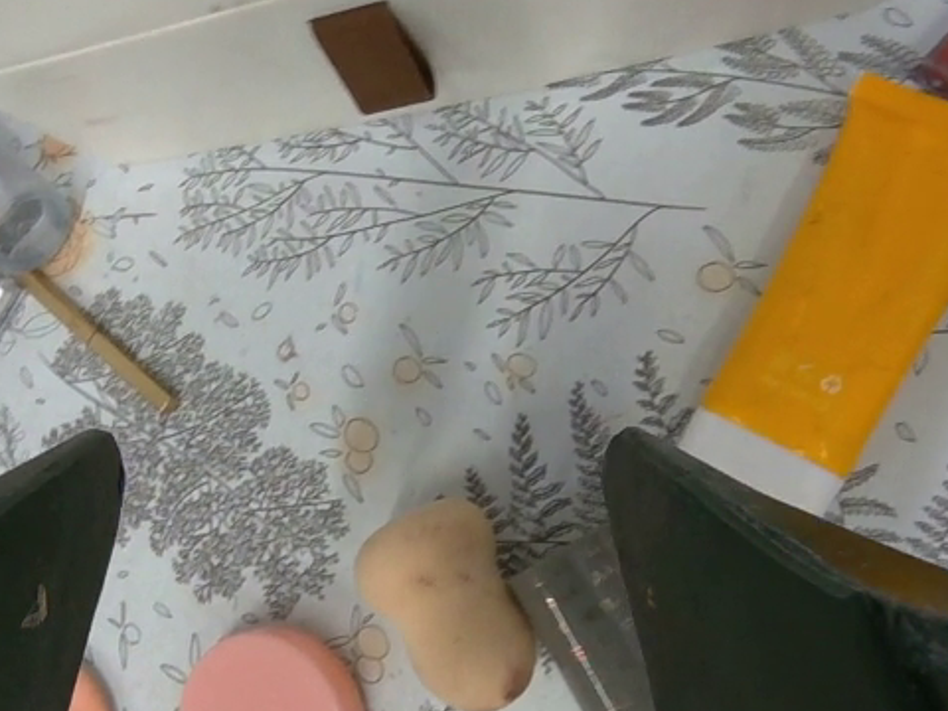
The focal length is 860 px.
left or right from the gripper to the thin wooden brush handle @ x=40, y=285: left
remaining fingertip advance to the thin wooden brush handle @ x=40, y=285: 0.13 m
